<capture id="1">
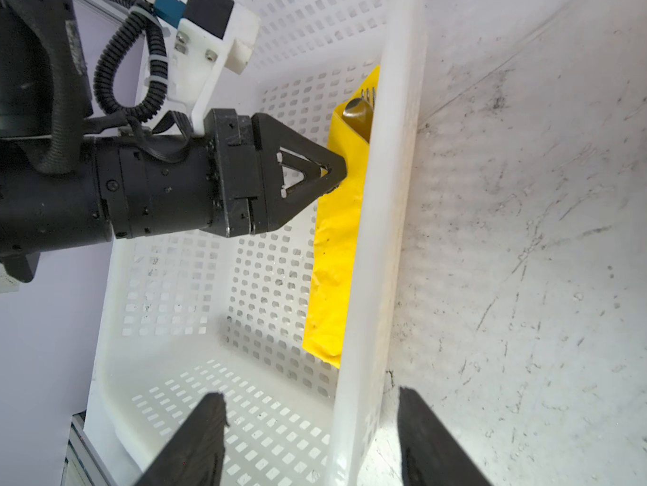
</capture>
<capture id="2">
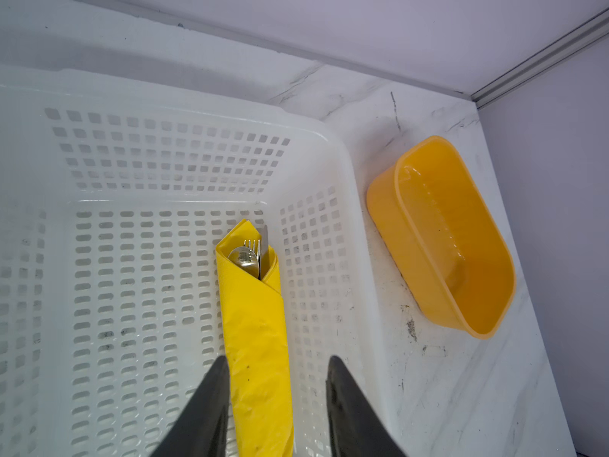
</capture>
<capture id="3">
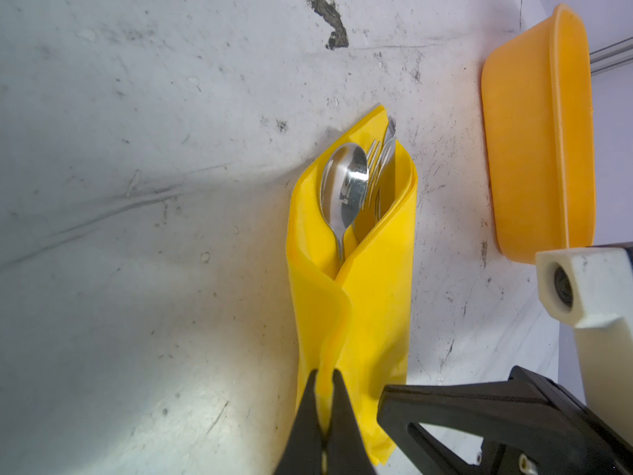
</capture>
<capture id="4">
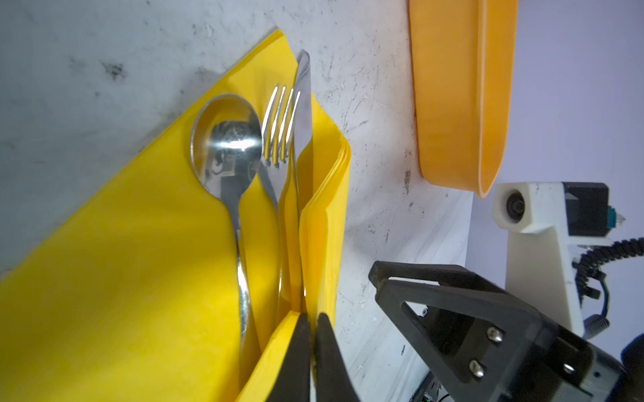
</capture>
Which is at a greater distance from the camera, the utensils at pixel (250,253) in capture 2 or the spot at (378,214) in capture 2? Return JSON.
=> {"answer": "spot at (378,214) in capture 2"}
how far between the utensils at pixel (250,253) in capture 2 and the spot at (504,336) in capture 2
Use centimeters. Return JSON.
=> {"answer_cm": 48.4}
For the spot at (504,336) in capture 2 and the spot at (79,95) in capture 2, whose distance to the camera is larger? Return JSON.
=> {"answer": "spot at (504,336) in capture 2"}
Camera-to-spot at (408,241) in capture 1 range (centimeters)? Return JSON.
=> {"answer_cm": 22.9}
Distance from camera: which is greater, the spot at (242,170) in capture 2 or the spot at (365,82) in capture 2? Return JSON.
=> {"answer": "spot at (365,82) in capture 2"}
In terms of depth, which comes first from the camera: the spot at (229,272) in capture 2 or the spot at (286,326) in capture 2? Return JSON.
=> {"answer": "spot at (229,272) in capture 2"}
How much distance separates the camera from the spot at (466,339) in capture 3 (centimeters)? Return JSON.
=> {"answer_cm": 26.1}
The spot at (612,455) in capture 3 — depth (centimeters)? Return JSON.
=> {"answer_cm": 10.0}
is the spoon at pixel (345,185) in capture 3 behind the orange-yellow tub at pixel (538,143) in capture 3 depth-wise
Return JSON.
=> {"answer": false}
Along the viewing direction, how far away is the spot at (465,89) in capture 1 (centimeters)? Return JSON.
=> {"answer_cm": 21.4}
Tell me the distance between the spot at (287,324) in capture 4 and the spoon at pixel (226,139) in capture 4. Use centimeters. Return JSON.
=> {"answer_cm": 10.6}
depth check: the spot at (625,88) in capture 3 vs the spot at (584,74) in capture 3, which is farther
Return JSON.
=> {"answer": "spot at (625,88) in capture 3"}
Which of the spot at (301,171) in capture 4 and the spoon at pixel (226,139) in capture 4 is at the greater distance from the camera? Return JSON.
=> {"answer": "spot at (301,171) in capture 4"}
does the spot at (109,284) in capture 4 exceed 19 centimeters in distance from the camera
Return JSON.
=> {"answer": false}
